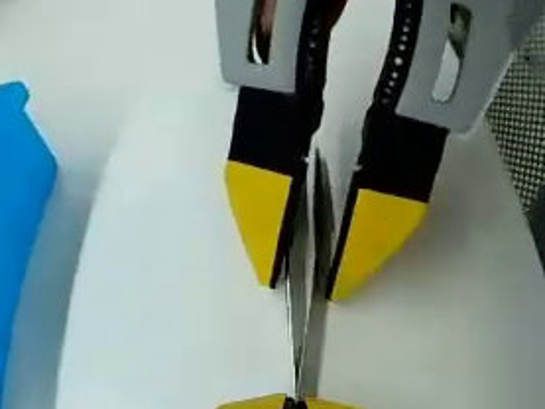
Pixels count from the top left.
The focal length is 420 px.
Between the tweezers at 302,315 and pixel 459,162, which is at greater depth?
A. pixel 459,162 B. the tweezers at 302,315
A

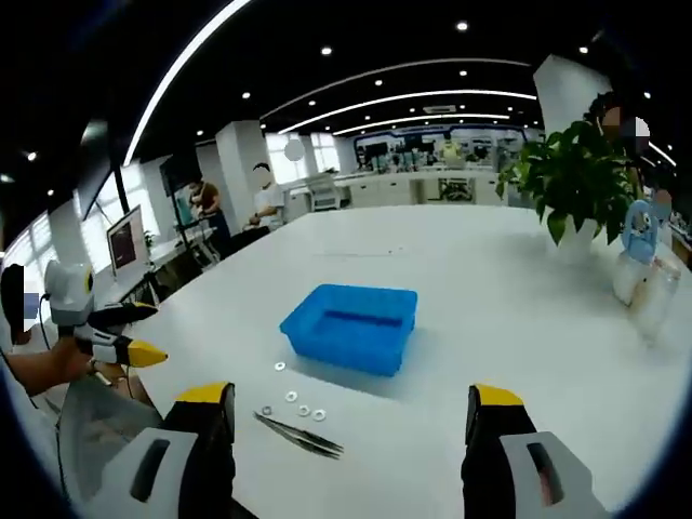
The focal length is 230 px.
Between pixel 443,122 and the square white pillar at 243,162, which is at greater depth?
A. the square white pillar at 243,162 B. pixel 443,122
B

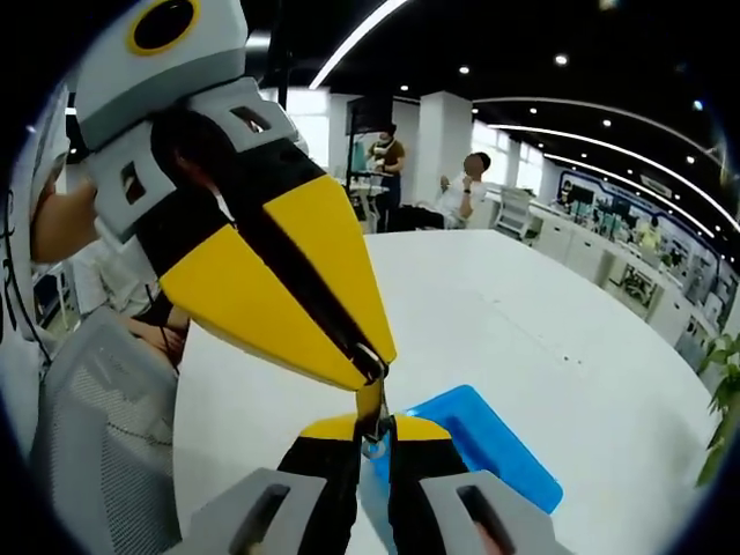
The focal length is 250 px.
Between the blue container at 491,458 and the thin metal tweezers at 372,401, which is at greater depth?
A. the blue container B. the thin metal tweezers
A

